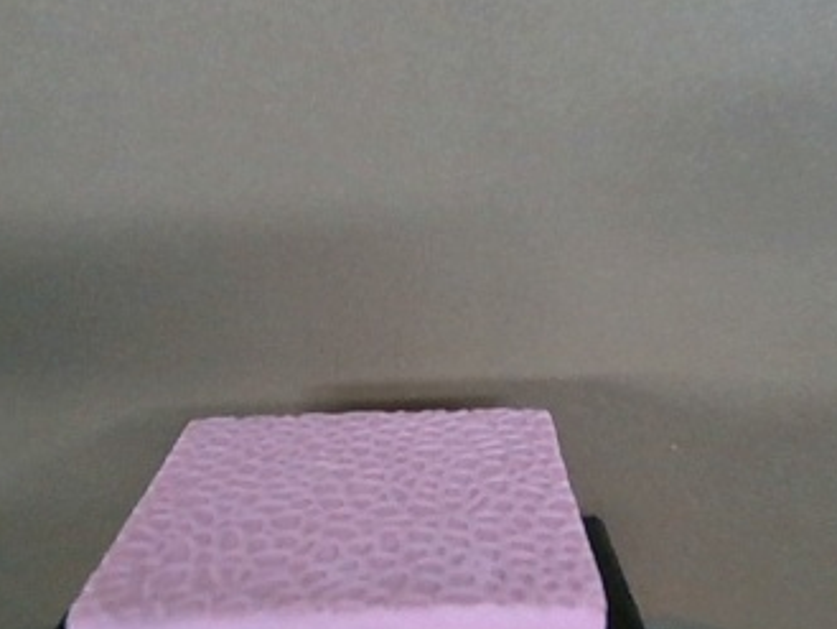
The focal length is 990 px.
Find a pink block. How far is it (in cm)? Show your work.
Position in the image: (342, 607)
Edge pixels: (72, 607), (604, 607)
Span in pixels = 604 - 72 = 532 px
Physical span ≈ 5.9 cm
Depth = focal length · physical span / span in pixels = 990 · 5.9 / 532 = 11.0 cm
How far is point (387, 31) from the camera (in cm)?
18.1
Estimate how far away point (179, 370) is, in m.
0.19
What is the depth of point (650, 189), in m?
0.18
